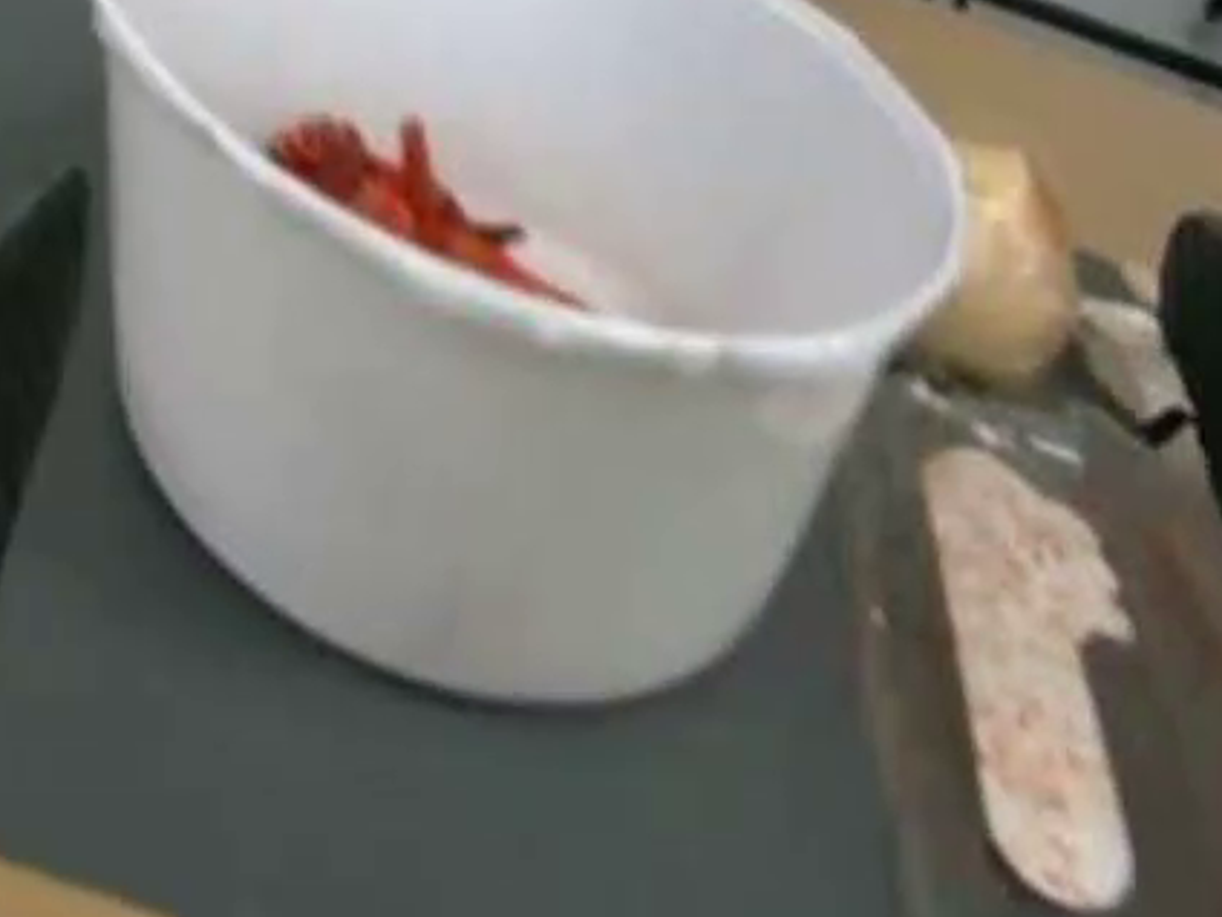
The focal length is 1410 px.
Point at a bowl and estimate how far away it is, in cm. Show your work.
Position in the image: (517, 497)
Opposite edges: (105, 49), (830, 472)
Size in the image = √((830 - 105)² + (472 - 49)²) = 839 px
Actual size ≈ 17.7 cm
Distance = focal length · actual size / size in the image = 1410 · 17.7 / 839 = 29.7 cm
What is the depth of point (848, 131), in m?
0.399
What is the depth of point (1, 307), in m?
0.109
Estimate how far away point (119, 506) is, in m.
0.341
